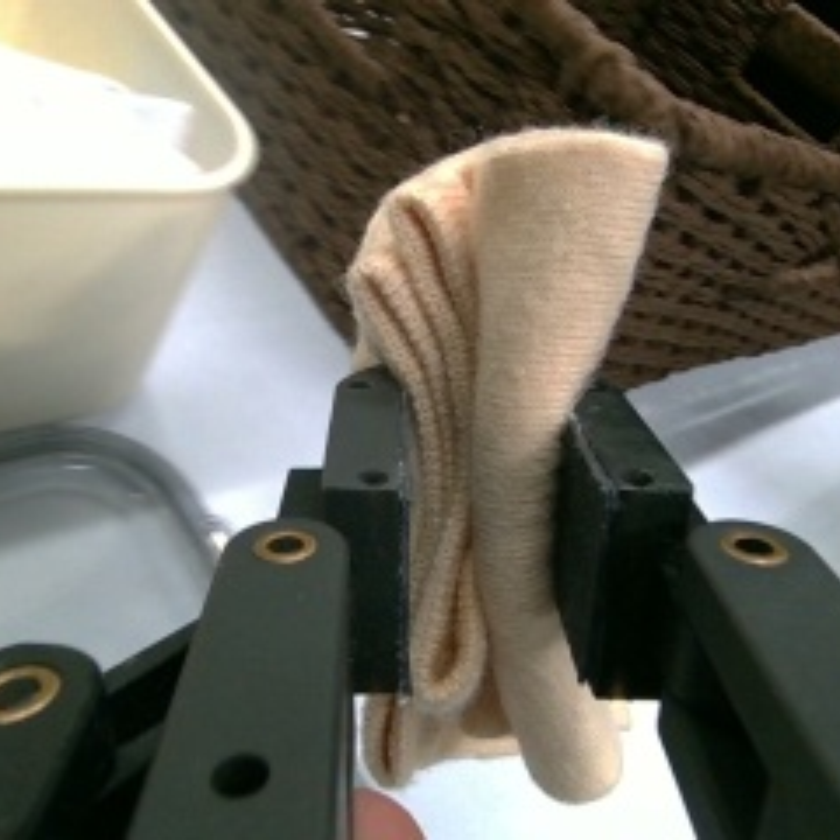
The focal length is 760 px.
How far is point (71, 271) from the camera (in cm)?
14.4
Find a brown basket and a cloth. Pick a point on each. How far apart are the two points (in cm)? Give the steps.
Brown basket: pixel (831, 180), depth ≈ 22.9 cm
Cloth: pixel (495, 260), depth ≈ 9.1 cm
Offset across the image ≈ 13.3 cm
Depth offset = 22.9 − 9.1 = 13.8 cm
Total distance = √(offset across the image² + depth offset²) = √(13.3² + 13.8²) = 19.2 cm
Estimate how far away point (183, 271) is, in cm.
16.8
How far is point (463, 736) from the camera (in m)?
0.109
